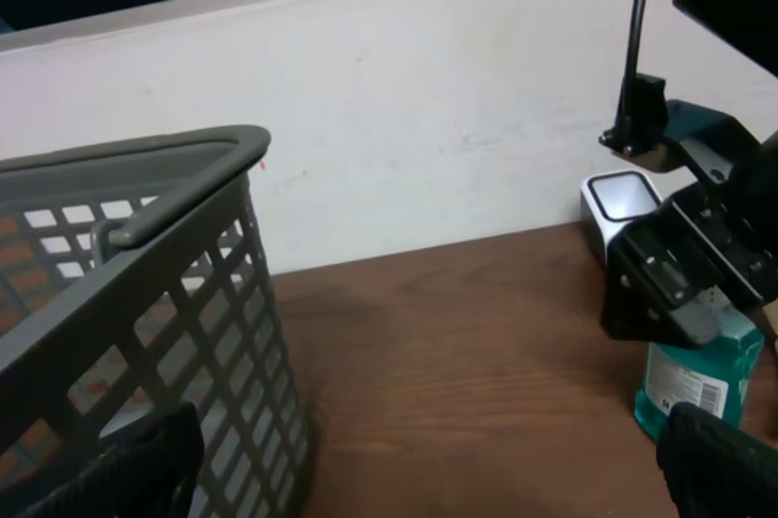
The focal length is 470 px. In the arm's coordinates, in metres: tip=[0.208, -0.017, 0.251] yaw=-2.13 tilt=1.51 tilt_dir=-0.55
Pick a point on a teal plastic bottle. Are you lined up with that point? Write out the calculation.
Teal plastic bottle: at (693, 376)
Going straight down, the gripper lands: below the picture
Error right in the picture ~ 0.154 m
Error up in the picture ~ 0.171 m
Picture right, in the arm's axes = (cos(yaw), sin(yaw)) = (cos(-2.13), sin(-2.13)) = (-0.531, -0.848)
Picture up, in the arm's axes = (-sin(yaw), cos(yaw)) = (0.848, -0.531)
Move = error right * picture right + error up * picture up = 0.154 * (-0.531, -0.848) + 0.171 * (0.848, -0.531) = (0.063, -0.221) m
Target = tip + move = (0.208, -0.017) + (0.063, -0.221) = (0.271, -0.238) m
Distance to move = sqrt(0.063**2 + (-0.221)**2) = 0.230 m
Lined up (within 0.02 m)? 0.230 >= 0.02, so no
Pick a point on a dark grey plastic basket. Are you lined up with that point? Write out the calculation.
Dark grey plastic basket: at (119, 319)
Going straight down, the gripper lands: below the picture
Error right in the picture ~ -0.121 m
Error up in the picture ~ 0.076 m
Picture right, in the arm's axes = (cos(yaw), sin(yaw)) = (cos(-2.13), sin(-2.13)) = (-0.531, -0.848)
Picture up, in the arm's axes = (-sin(yaw), cos(yaw)) = (0.848, -0.531)
Move = error right * picture right + error up * picture up = -0.121 * (-0.531, -0.848) + 0.076 * (0.848, -0.531) = (0.129, 0.062) m
Target = tip + move = (0.208, -0.017) + (0.129, 0.062) = (0.337, 0.045) m
Distance to move = sqrt(0.129**2 + 0.062**2) = 0.143 m
Lined up (within 0.02 m)? 0.143 >= 0.02, so no
